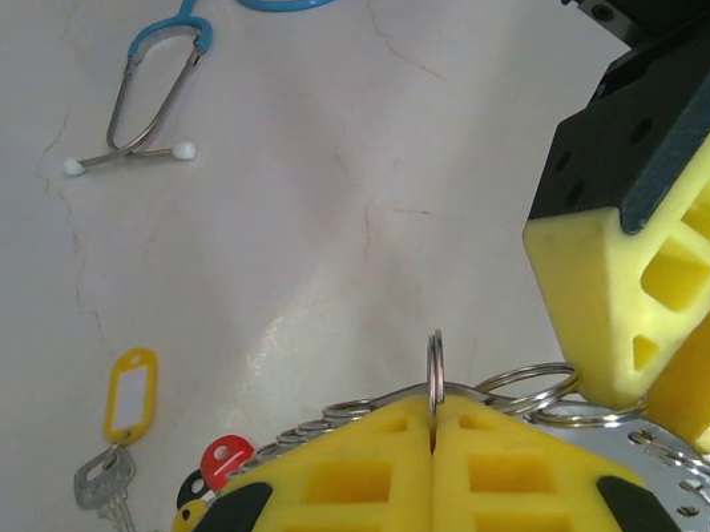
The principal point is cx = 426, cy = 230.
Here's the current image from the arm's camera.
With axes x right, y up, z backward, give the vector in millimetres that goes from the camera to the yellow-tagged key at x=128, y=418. (-140, -88, -243)
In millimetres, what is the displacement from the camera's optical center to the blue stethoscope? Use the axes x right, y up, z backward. (-208, 179, -446)
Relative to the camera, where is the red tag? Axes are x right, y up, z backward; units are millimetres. (-87, -98, -230)
